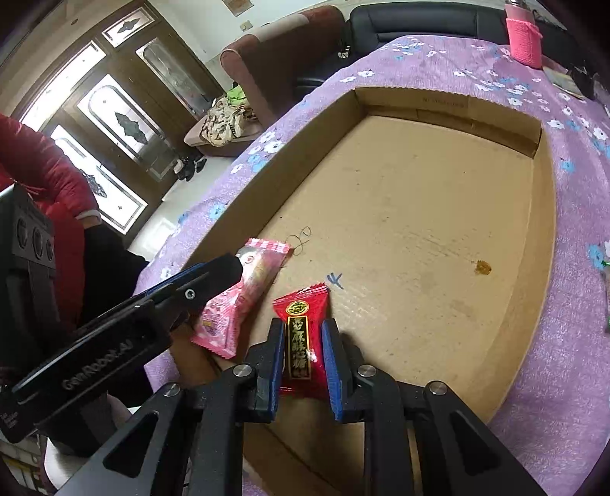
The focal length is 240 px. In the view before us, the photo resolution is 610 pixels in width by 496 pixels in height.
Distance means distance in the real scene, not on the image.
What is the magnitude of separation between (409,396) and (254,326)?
0.12m

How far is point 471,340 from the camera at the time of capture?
0.318ft

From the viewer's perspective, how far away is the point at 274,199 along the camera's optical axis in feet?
0.68

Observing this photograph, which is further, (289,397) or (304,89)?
(304,89)

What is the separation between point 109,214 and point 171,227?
3.496 ft

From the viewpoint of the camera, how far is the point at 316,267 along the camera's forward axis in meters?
0.16

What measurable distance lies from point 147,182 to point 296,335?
3.09 metres

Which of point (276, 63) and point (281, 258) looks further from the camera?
point (276, 63)

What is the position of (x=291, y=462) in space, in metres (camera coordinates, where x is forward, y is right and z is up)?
(0.091, -0.007, -0.119)

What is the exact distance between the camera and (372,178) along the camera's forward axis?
18.4cm

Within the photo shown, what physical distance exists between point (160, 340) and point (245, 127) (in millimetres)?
1656

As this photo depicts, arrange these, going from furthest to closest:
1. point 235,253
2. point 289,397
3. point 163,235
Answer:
point 163,235 → point 235,253 → point 289,397

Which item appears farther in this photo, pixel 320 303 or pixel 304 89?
pixel 304 89

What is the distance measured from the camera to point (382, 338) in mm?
119

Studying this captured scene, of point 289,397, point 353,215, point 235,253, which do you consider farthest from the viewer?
point 235,253

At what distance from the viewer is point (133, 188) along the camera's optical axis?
224.2 centimetres

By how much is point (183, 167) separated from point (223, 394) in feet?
9.88

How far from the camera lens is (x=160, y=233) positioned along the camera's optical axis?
2140mm

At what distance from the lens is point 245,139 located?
1.55 m

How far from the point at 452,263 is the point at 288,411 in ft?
0.44

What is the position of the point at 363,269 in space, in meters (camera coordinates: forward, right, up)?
(0.146, 0.037, -0.013)

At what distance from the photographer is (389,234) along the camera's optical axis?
0.15 metres

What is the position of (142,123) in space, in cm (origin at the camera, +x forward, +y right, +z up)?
(204.5, -192.9, 154.3)
